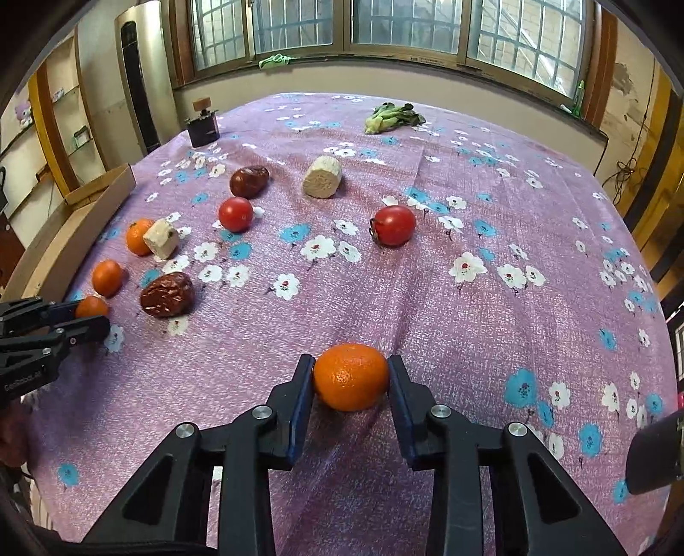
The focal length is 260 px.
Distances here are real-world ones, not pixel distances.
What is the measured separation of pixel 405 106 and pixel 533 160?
0.258m

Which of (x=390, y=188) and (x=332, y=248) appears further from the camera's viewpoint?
(x=390, y=188)

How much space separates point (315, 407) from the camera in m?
0.121

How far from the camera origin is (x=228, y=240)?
0.650 ft

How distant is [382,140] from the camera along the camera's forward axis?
0.321 m

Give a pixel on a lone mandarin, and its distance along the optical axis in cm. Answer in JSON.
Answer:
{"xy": [351, 377], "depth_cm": 10.1}

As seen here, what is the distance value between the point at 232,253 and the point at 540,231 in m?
0.290

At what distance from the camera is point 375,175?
25.5 cm

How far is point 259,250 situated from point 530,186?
34.6cm

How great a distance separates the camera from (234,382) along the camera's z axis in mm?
129

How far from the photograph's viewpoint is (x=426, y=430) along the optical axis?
7.1cm

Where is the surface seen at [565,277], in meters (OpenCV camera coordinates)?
(0.193, -0.015, 0.176)

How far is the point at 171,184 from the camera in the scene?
277 millimetres

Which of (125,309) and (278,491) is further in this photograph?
(125,309)

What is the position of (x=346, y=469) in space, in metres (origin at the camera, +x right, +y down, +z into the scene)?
(-0.001, 0.081, 0.103)

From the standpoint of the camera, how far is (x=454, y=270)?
17.4 centimetres

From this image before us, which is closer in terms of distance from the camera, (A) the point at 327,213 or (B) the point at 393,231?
(B) the point at 393,231

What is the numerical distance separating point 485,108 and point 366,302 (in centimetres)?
124.8
